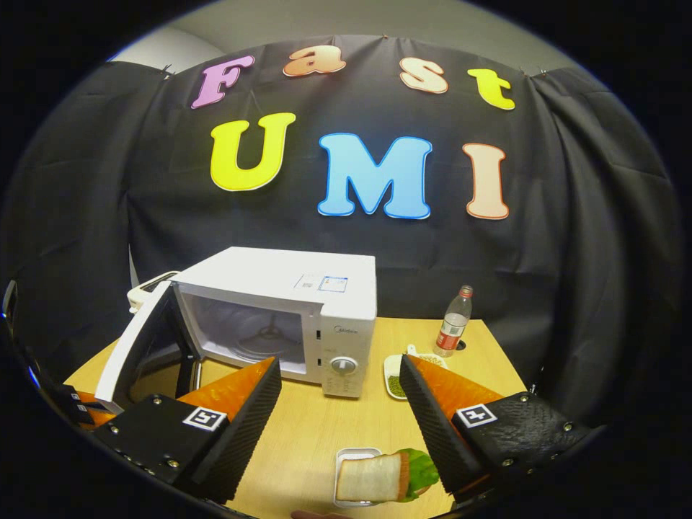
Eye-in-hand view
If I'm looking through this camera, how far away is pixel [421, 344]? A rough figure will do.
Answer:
Estimated at 56 centimeters.
